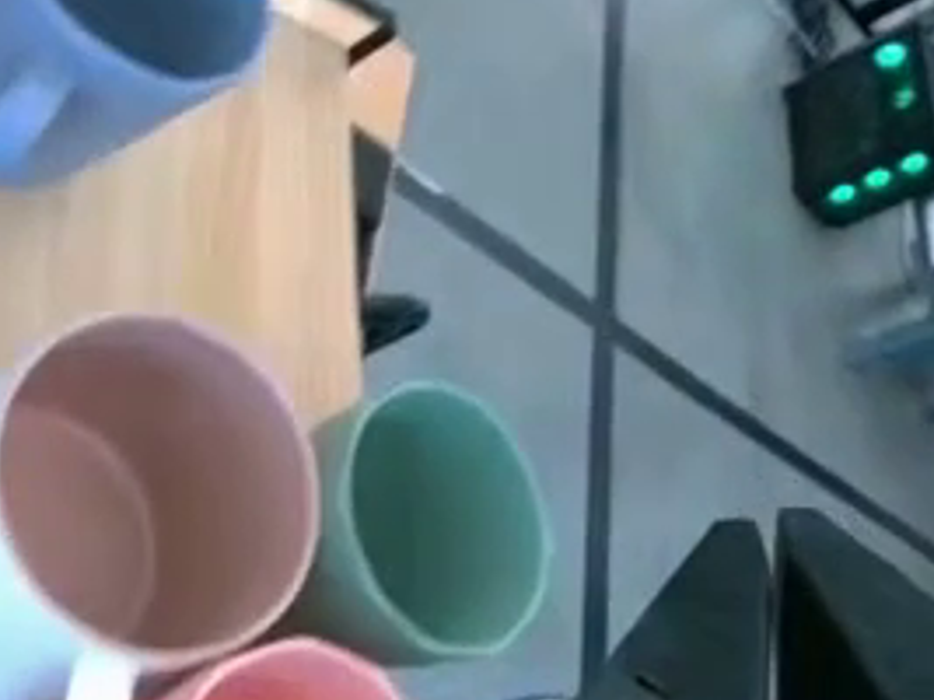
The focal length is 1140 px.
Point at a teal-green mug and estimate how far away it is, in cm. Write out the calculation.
Location: (446, 586)
Endpoints: (403, 663), (452, 391)
Span in the image = √((452 - 403)² + (663 - 391)²) = 276 px
Physical span ≈ 8.8 cm
Depth = focal length · physical span / span in the image = 1140 · 8.8 / 276 = 36.3 cm
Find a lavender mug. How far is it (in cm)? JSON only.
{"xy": [12, 33], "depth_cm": 31.0}
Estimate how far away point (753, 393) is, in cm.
275.8
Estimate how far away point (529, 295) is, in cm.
218.1
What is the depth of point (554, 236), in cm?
230.6
